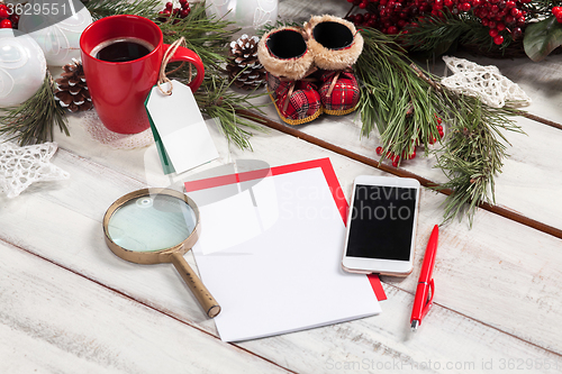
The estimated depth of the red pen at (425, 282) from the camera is 781 mm.
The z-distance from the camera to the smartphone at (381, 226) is 826 mm.
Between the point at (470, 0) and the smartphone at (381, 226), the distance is 334 mm.
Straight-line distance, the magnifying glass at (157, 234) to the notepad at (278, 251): 133 mm.
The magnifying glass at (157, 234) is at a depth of 813 mm.
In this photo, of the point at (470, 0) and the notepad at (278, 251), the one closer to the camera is the notepad at (278, 251).
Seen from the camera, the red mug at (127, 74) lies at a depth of 842 mm.
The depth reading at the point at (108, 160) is 910 mm.
